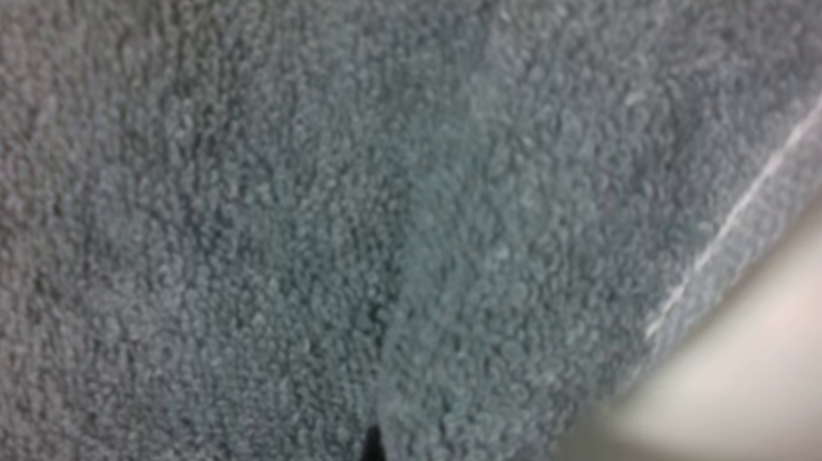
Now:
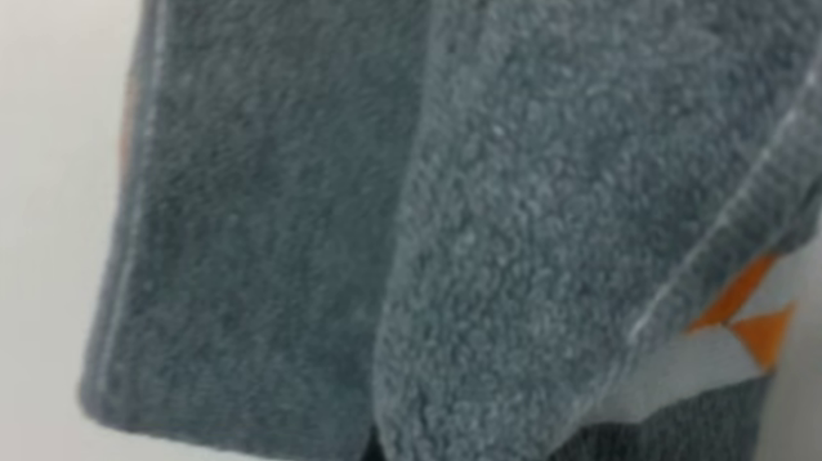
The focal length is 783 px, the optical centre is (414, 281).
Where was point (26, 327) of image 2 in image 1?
out of view
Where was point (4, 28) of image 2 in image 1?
out of view
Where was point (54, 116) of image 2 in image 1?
out of view
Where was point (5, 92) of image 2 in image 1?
out of view
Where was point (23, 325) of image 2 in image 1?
out of view
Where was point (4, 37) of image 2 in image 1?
out of view
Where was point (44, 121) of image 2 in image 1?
out of view
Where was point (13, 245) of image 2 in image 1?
out of view
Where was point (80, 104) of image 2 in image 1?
out of view
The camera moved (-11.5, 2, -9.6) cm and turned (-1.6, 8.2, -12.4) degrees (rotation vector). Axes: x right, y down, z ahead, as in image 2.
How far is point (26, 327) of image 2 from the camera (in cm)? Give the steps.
Same point in image 1: out of view, so can't triangulate
Estimated depth ≈ 20.4 cm
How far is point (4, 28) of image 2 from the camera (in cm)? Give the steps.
Same point in image 1: out of view, so can't triangulate
Estimated depth ≈ 18.0 cm
